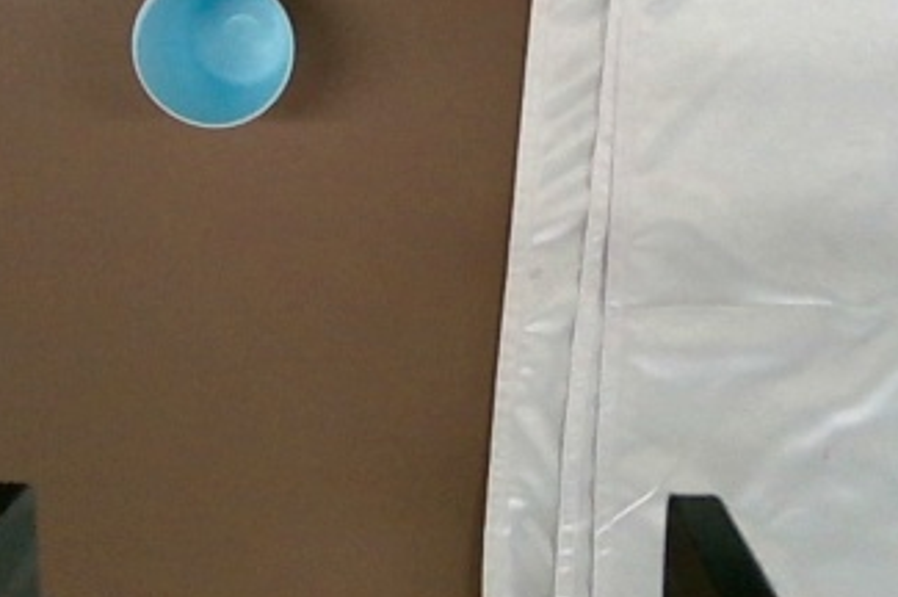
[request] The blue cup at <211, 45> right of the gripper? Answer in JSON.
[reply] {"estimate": false}
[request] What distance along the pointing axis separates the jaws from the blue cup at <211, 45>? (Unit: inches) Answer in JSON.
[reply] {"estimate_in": 16.9}
